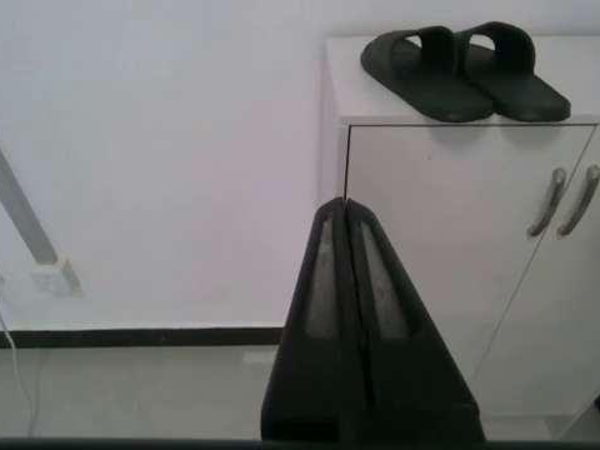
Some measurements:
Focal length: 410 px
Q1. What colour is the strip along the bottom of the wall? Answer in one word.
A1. Black

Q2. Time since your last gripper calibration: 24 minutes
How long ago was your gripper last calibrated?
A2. 24 minutes ago

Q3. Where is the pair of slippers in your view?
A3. On top of the cabinet

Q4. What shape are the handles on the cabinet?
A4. They are long, slim bars that curve like shallow arches.

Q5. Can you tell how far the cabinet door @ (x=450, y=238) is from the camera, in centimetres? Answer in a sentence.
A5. The cabinet door @ (x=450, y=238) sits about 38.9 centimeters away.

